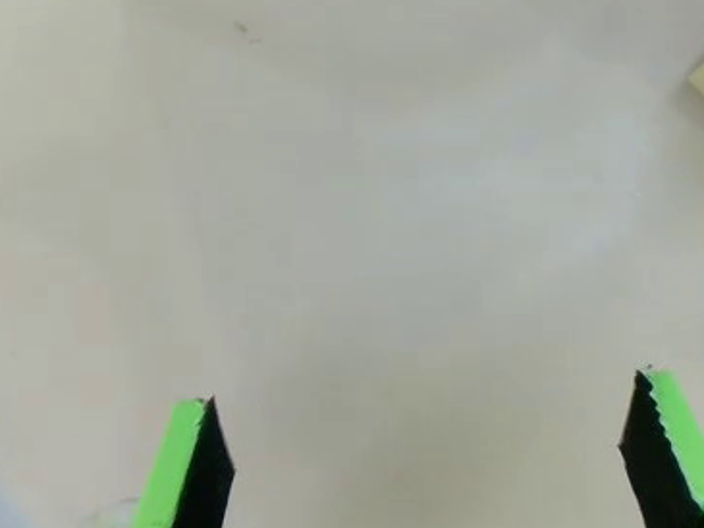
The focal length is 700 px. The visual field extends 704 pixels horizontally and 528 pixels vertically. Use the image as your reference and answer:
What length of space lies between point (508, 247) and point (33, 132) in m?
0.31

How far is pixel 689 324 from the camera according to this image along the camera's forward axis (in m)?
0.37

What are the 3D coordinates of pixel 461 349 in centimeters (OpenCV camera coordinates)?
(6.2, 4.9, 38.9)

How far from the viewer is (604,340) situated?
380 millimetres

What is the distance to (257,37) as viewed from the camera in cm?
40.2

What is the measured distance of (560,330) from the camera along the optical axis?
38.3cm

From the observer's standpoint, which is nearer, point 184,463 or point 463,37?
point 184,463

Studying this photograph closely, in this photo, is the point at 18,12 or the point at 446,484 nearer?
the point at 446,484

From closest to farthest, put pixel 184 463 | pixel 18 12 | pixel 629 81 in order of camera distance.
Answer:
pixel 184 463 → pixel 629 81 → pixel 18 12

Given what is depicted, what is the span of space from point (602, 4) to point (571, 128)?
8.0 centimetres

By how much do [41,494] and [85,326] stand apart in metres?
0.12

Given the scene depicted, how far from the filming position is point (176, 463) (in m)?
0.12

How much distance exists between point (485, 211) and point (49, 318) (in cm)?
27.9

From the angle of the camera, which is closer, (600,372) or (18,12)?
(600,372)

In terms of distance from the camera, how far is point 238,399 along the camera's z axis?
0.41m

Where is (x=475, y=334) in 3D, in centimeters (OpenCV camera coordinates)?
(6.9, 4.0, 38.9)

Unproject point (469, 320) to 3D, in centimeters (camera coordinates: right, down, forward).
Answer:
(6.6, 3.2, 38.9)

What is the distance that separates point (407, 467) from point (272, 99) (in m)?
0.23

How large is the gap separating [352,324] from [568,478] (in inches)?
6.13

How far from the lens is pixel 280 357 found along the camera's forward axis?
40.2 cm

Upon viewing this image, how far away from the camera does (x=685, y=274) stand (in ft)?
1.23

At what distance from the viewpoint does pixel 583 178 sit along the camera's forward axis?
38.0 centimetres

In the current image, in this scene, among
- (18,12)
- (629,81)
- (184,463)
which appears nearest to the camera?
(184,463)
